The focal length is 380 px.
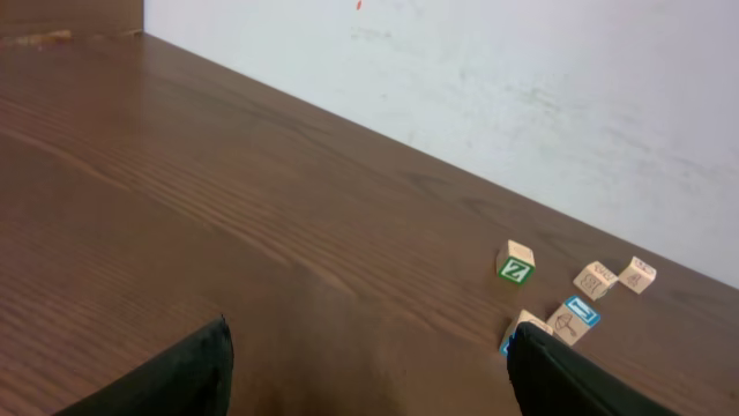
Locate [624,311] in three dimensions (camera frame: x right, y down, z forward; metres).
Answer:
(0.292, 0.119, 0.430)

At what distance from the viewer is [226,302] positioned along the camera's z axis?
27.3 cm

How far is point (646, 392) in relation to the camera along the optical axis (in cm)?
33.7

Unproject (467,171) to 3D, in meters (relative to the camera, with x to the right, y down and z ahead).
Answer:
(0.152, -0.059, 0.601)

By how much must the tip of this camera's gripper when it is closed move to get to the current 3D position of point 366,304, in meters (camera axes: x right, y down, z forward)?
(-0.004, 0.047, 0.220)

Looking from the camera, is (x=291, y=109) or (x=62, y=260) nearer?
(x=62, y=260)

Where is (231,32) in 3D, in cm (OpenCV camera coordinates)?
(-22.6, -28.2, 59.9)

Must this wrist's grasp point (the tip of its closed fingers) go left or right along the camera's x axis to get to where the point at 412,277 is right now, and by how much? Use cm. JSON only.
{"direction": "right", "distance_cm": 4.0}

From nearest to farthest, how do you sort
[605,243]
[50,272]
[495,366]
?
[50,272], [495,366], [605,243]

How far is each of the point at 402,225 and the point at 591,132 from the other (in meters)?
0.323

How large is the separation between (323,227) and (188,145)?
0.183 metres

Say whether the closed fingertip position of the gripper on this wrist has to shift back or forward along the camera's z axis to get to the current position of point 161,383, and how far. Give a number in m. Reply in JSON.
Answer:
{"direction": "back", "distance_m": 0.030}

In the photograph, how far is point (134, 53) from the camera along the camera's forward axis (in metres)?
0.557

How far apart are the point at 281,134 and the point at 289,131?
0.017m

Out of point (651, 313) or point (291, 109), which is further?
point (291, 109)

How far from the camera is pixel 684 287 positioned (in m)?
0.526

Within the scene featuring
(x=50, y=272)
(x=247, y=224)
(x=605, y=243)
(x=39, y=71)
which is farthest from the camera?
(x=605, y=243)

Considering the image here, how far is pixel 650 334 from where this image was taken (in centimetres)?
41.0

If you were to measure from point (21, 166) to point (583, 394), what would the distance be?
42.0 centimetres

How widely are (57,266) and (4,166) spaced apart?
0.128m

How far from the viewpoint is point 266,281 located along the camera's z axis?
0.985 ft

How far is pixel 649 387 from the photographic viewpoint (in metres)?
0.343

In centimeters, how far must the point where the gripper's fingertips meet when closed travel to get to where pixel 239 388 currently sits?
17.3

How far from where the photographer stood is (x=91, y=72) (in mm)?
477

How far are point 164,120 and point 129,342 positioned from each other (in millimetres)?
298

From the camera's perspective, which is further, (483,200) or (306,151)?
(483,200)

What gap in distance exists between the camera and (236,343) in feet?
0.820
